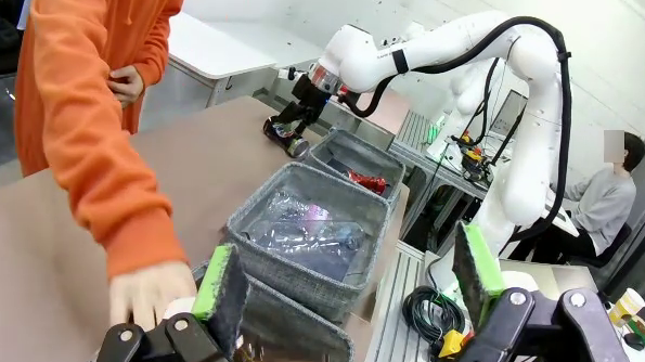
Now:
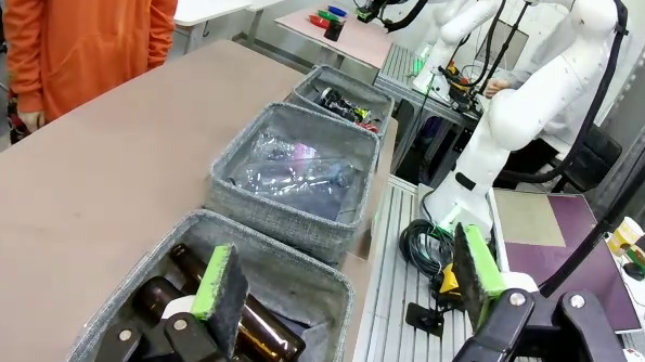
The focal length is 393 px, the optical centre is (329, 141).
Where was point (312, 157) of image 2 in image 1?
[325, 219]
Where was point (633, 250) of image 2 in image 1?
[634, 321]
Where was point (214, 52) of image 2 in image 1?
[235, 107]
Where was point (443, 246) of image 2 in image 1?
[446, 313]
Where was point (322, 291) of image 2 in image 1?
[325, 347]
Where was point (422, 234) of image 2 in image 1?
[425, 301]
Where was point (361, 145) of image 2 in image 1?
[372, 211]
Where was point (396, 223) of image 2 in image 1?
[400, 289]
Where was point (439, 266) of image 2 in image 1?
[440, 332]
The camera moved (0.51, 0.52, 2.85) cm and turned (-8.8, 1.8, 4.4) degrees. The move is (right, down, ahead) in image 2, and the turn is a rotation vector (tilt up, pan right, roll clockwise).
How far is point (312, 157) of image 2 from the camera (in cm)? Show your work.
Same point in image 1: (325, 219)
Lens distortion: small
With the camera's turn undone = (325, 219) rotated by (8.8, -1.8, -4.4) degrees = (316, 158)
Parallax in x = 316 - 312 = 4 px, too small to triangulate
Depth by eye ≈ 71.5 cm
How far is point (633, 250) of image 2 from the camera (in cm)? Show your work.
Same point in image 1: (634, 321)
Lens distortion: too large to triangulate
Depth by eye ≈ 98.4 cm
